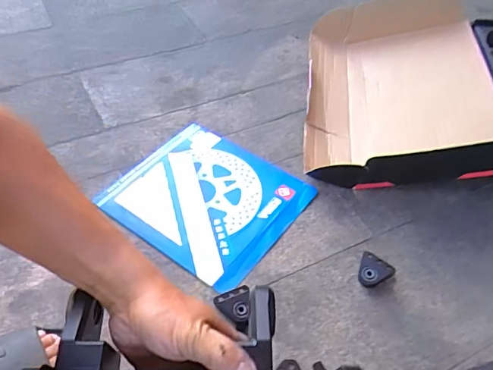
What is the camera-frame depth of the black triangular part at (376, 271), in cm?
63.4
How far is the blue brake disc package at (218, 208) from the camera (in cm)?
71.9
